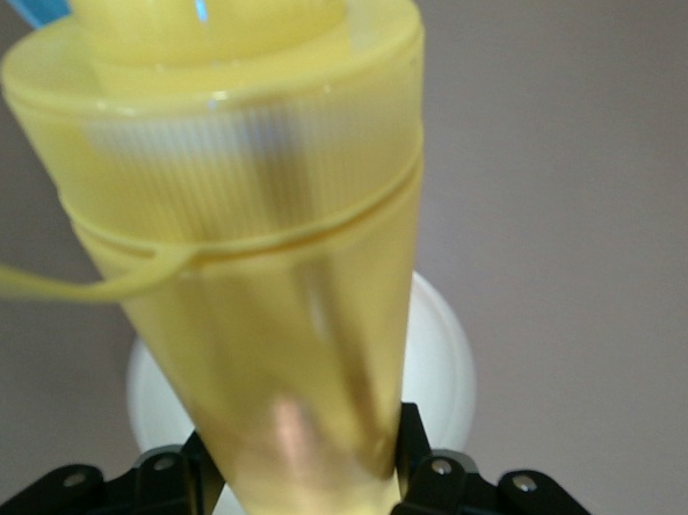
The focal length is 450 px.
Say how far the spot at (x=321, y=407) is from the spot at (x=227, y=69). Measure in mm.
Roughly 76 millimetres.
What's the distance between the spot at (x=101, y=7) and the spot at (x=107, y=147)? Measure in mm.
Roughly 27 millimetres.
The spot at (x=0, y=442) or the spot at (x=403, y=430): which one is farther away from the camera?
The spot at (x=0, y=442).
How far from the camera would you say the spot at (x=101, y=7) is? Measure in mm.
Roughly 79 millimetres.
